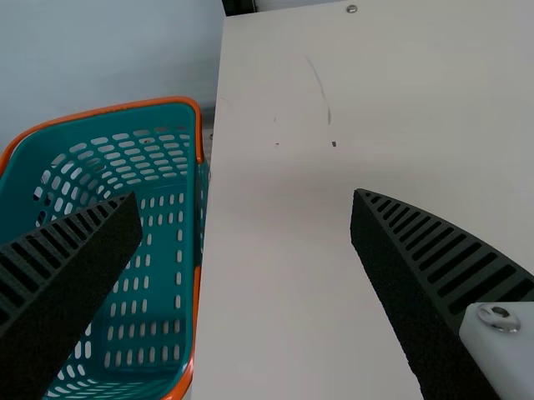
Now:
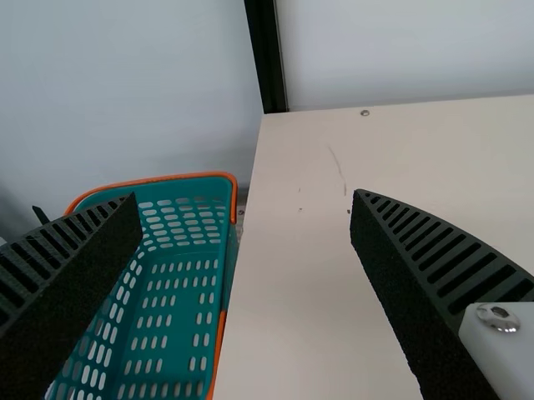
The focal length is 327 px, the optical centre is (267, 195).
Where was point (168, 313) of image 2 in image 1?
[146, 253]
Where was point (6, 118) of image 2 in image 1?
out of view
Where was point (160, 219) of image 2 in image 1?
[120, 155]
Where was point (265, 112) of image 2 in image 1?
[227, 13]
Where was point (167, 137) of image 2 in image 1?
[112, 53]
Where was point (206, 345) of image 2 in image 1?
[189, 282]
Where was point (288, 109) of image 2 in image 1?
[255, 8]
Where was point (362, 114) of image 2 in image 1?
[348, 11]
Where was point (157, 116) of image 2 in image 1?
[92, 25]
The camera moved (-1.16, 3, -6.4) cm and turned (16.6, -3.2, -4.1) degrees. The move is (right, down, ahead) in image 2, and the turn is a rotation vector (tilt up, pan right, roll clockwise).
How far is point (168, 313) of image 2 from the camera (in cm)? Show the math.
Match in image 1: (146, 253)
Lens distortion: small
Corrected for the turn = (146, 253) rotated by (-16.6, 3.2, 4.1) degrees = (148, 347)
Parallax in y = 347 − 313 = 34 px
Pixels from centre = 347 − 195 = 152 px
Depth = (focal length × move down − pixels from centre × move ahead) / parallax = (327 × 3 − 152 × (-6.4)) / 34 = (981 − (-972.8)) / 34 = 1953.8 / 34 = 57.5 cm
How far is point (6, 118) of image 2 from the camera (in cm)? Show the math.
Match in image 1: out of view, so can't triangulate
Depth by eye ≈ 66.6 cm
